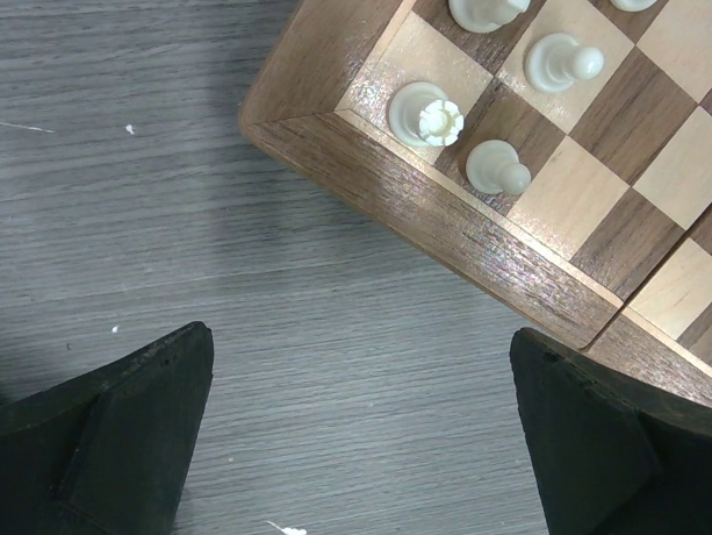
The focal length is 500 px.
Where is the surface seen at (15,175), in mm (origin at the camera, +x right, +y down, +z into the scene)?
(-109, -29, 162)

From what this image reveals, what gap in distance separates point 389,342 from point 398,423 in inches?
1.63

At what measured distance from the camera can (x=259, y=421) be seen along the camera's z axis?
20.8 cm

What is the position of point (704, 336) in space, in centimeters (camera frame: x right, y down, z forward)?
(13.2, 2.6, 18.4)

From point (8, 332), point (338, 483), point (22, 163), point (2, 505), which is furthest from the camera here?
point (338, 483)

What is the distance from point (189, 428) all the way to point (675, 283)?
0.17m

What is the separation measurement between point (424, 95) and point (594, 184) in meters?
0.07

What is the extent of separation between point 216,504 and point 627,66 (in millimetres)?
229

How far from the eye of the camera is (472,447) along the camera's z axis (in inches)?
8.92

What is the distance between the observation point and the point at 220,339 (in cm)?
19.1

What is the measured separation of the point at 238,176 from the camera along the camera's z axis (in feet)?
0.56

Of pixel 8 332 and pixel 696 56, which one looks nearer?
pixel 696 56

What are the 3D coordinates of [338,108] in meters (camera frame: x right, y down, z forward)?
(-0.005, -0.044, 0.141)

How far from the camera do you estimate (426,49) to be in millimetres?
137

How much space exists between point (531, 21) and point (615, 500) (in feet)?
0.40

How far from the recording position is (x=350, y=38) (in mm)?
134

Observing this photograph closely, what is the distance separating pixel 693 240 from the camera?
0.17 meters

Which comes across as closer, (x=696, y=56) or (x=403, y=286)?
(x=696, y=56)

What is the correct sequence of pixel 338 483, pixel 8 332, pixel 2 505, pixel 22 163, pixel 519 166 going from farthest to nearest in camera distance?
pixel 338 483 > pixel 8 332 > pixel 22 163 > pixel 519 166 > pixel 2 505

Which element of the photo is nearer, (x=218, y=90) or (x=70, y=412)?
(x=70, y=412)

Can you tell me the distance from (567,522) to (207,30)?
0.16 m

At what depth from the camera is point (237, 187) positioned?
0.561 feet

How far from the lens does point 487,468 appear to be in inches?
9.14
